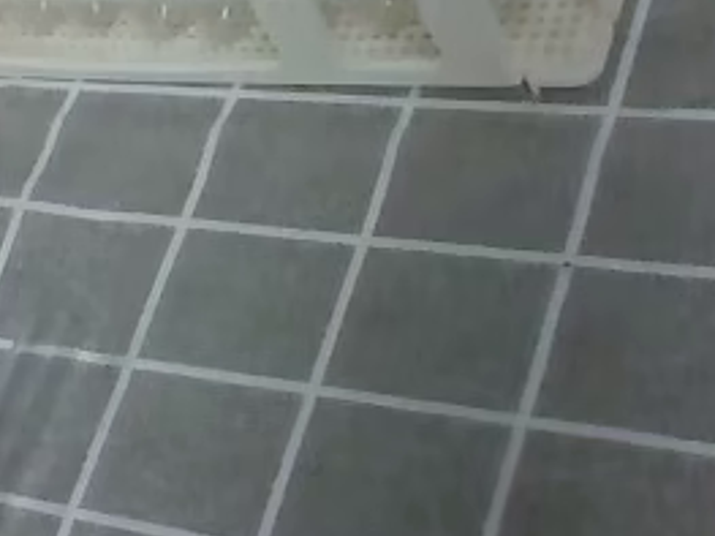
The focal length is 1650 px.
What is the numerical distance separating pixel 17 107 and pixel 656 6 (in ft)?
0.543

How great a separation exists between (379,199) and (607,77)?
57mm

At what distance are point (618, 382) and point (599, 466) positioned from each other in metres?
0.019

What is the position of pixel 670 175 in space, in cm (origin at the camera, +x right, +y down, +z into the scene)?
(6.5, -1.9, 36.2)

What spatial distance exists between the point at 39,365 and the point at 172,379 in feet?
0.121

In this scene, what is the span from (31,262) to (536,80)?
0.130 meters

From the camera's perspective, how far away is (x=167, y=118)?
41.8 centimetres

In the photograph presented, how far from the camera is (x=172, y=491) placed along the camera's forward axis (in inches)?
14.18

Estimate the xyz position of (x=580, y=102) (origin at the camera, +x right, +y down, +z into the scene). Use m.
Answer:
(0.049, -0.037, 0.379)

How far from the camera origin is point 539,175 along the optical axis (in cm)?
37.2

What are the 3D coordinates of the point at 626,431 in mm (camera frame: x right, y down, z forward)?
(53, 32, 334)

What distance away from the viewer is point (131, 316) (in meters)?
0.389

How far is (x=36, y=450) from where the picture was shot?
1.239 ft

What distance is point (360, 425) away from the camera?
354 millimetres

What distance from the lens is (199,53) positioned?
41.2cm

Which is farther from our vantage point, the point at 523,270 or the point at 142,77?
the point at 142,77

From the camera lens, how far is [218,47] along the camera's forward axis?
16.12 inches

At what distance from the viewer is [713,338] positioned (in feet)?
1.110

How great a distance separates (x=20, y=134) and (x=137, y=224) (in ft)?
0.169
